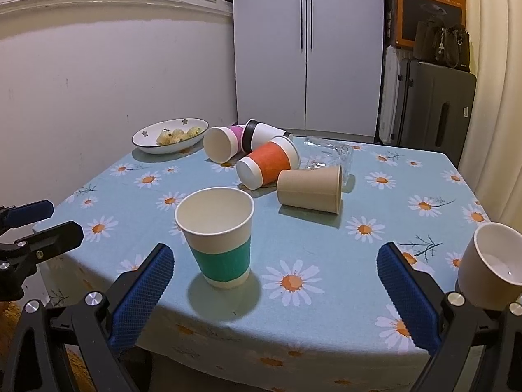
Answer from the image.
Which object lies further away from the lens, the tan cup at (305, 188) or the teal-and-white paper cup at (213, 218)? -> the tan cup
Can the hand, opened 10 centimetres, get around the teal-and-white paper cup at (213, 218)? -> yes
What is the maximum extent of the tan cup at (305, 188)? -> ~8.8 centimetres
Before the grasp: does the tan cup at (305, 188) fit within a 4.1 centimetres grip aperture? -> no
